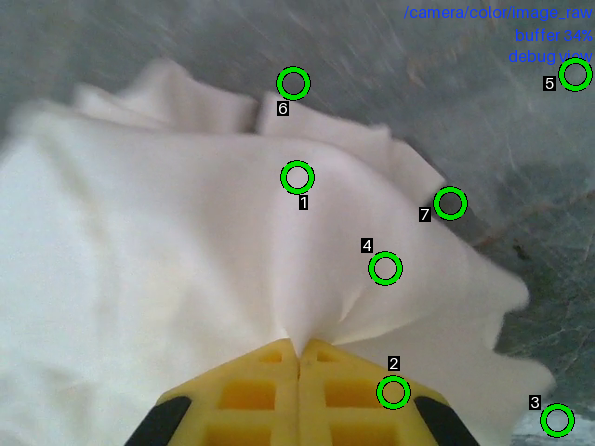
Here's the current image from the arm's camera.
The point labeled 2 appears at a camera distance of seven centimetres.
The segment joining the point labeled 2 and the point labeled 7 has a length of nine centimetres.
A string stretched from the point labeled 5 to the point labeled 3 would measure eleven centimetres.
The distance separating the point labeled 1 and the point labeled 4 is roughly five centimetres.
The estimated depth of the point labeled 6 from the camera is seventeen centimetres.
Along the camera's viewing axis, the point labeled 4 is twelve centimetres out.
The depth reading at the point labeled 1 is thirteen centimetres.
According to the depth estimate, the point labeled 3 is twelve centimetres from the camera.
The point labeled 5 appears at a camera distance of eleven centimetres.
